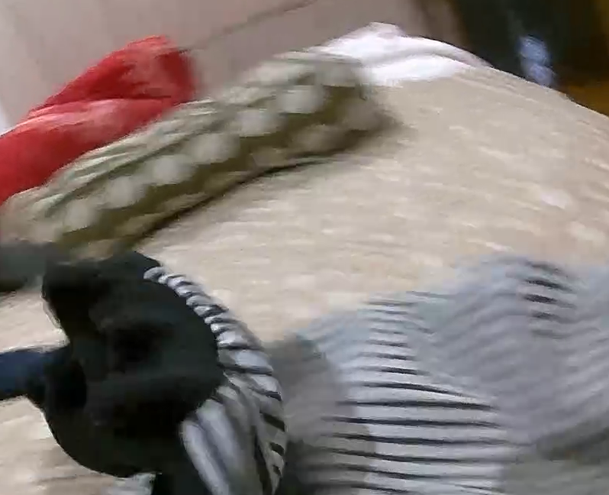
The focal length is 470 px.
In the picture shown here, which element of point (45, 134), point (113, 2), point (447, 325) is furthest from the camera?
point (113, 2)

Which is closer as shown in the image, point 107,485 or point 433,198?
point 107,485

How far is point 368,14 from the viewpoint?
191.2 centimetres

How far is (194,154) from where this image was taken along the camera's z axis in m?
0.440

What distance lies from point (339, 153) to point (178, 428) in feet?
1.266

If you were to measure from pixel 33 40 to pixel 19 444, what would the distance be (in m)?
2.354

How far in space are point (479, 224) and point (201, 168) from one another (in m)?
0.282

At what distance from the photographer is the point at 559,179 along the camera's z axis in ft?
0.833

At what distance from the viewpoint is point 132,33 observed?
6.373 feet

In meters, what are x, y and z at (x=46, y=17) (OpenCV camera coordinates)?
(-1.159, -1.214, 1.859)

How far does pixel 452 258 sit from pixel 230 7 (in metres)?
2.028

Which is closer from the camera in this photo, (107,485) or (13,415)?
(107,485)

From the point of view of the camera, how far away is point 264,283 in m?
0.288

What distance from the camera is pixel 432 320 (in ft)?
0.545

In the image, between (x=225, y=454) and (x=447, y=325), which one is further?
(x=447, y=325)

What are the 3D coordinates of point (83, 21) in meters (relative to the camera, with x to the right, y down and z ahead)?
(-0.967, -1.146, 1.894)

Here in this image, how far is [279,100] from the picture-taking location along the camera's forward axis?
17.00 inches

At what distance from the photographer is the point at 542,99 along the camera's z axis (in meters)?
0.375

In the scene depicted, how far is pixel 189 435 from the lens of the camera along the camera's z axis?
0.306 feet

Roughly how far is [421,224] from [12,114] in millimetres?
2517

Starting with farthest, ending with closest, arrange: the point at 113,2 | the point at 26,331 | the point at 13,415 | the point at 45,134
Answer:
the point at 113,2 → the point at 45,134 → the point at 26,331 → the point at 13,415

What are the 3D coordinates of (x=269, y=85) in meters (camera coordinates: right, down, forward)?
(-0.028, -0.158, 0.438)

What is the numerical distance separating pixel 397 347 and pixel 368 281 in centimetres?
8.5
